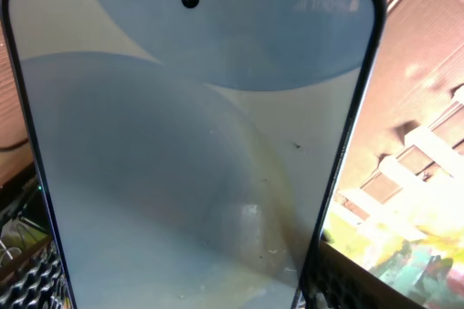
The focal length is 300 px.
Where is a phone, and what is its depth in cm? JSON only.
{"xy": [193, 79], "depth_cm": 6.3}
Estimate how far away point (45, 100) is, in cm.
6.5
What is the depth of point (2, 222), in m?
0.39
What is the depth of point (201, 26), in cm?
6.0
